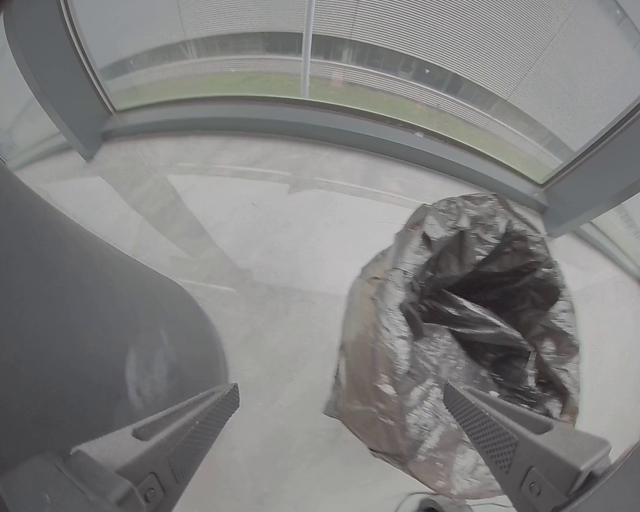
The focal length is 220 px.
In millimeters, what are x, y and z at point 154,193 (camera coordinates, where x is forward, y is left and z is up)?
(384, 344, 137)

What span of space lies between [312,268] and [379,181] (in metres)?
0.23

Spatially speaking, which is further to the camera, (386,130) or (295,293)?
(386,130)

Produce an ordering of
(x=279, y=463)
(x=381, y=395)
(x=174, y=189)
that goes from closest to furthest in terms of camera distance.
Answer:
(x=381, y=395) → (x=279, y=463) → (x=174, y=189)

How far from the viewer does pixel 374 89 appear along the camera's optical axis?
0.43 metres

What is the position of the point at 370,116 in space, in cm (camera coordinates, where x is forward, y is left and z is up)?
(44.2, -10.9, 32.2)

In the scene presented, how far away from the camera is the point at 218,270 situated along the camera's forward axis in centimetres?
33.9

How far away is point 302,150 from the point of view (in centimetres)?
43.8

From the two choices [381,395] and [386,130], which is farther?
[386,130]

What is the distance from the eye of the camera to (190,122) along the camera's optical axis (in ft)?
1.45

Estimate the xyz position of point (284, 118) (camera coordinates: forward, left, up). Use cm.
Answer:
(44.4, 8.3, 31.0)

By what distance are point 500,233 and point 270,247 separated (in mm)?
315

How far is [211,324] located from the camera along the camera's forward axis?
0.30 meters

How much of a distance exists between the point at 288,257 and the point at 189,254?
6.88 inches

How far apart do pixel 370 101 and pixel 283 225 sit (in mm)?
367

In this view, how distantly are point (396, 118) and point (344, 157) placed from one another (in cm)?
16.9

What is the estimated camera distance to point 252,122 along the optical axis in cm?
45.0

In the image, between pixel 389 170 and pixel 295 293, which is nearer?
pixel 295 293

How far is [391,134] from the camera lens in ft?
1.47

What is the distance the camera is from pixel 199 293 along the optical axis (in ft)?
1.06

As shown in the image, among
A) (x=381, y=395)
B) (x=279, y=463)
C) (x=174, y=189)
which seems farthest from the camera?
(x=174, y=189)

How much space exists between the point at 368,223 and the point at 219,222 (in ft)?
0.88

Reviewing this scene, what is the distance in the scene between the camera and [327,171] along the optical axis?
0.42 m
